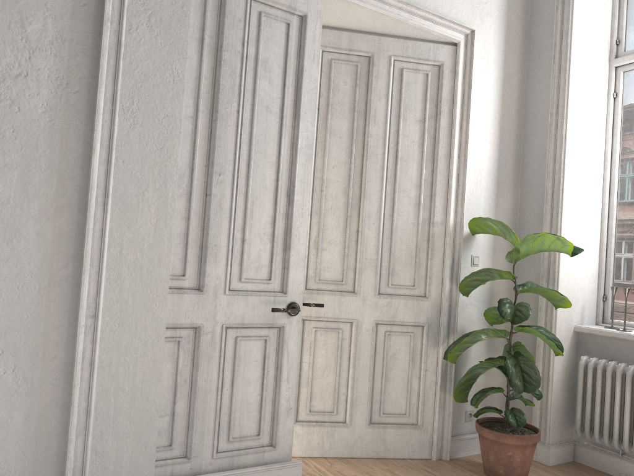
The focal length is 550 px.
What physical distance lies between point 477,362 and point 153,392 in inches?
89.3

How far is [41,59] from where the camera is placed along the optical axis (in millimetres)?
2411

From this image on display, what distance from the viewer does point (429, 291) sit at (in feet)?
12.1

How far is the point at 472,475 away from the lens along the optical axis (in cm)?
343

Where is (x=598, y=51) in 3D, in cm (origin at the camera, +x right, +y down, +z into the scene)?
(204, -139, 399)

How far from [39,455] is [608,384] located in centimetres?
327

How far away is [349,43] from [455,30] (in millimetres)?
740

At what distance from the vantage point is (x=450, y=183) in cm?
372

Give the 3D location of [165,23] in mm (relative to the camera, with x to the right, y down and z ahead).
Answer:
(-746, -1076, 2695)

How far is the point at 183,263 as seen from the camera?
2.79 meters

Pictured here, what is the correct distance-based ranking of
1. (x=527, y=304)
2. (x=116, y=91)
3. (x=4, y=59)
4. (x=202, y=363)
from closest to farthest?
1. (x=4, y=59)
2. (x=116, y=91)
3. (x=202, y=363)
4. (x=527, y=304)

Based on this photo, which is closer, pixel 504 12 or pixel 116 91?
pixel 116 91

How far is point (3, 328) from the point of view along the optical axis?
7.68 feet

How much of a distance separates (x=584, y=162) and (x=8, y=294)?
3663 mm

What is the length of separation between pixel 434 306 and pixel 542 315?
31.1 inches

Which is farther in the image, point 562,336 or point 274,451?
point 562,336

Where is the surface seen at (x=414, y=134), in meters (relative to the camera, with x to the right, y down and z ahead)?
(0.66, -0.74, 3.72)

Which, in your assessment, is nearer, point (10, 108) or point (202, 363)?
point (10, 108)

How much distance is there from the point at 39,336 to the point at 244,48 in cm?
175

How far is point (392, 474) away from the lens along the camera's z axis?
11.0ft

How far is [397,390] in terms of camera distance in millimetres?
3661

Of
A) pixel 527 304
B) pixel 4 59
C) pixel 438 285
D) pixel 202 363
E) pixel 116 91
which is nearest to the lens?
pixel 4 59

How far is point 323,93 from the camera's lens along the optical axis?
11.9ft
